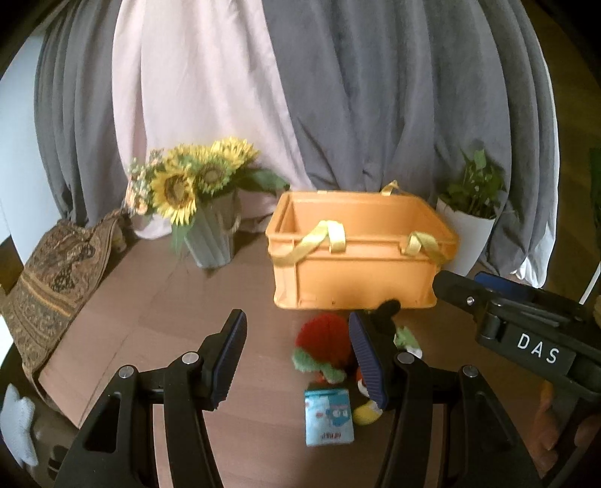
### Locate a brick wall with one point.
I don't see a brick wall.

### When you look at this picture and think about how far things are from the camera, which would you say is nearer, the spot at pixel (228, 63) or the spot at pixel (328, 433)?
The spot at pixel (328, 433).

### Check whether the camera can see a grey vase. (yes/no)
Yes.

